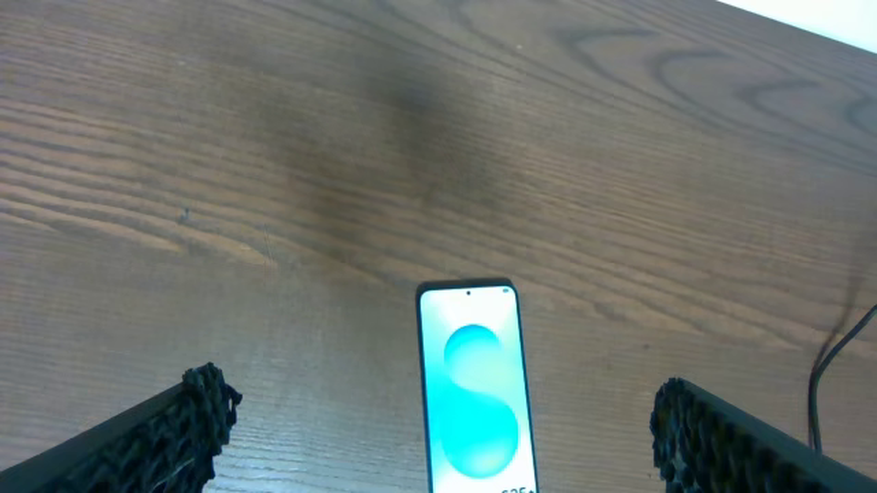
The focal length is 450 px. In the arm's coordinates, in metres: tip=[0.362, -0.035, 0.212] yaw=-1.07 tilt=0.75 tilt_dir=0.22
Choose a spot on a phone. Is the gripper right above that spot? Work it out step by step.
Phone: pixel (473, 369)
Going straight down, the gripper lands at: (359, 375)
Offset right in the picture ≈ 0.078 m
Offset up in the picture ≈ 0.004 m
Picture right, in the arm's axes = (cos(yaw), sin(yaw)) = (cos(-1.07), sin(-1.07)) = (0.480, -0.877)
Picture up, in the arm's axes = (-sin(yaw), cos(yaw)) = (0.877, 0.480)
Move = offset right × picture right + offset up × picture up = 0.078 × (0.480, -0.877) + 0.004 × (0.877, 0.480) = (0.041, -0.066) m
Goal = tip + move = (0.362, -0.035) + (0.041, -0.066) = (0.403, -0.101) m
Distance to move = √(0.041² + (-0.066)²) = 0.078 m
Lined up (within 0.02 m)? 0.078 ≥ 0.02, so no
